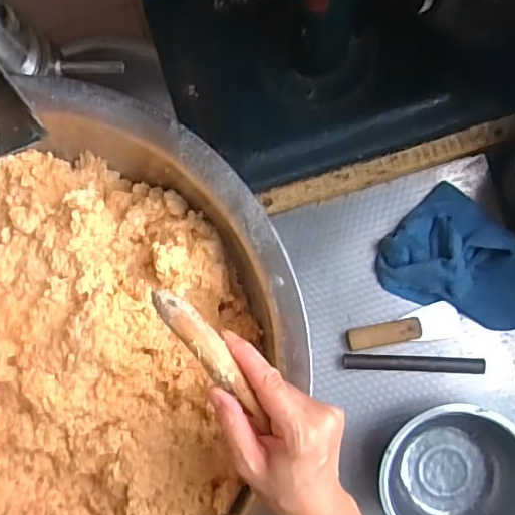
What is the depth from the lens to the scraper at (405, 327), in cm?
76.6
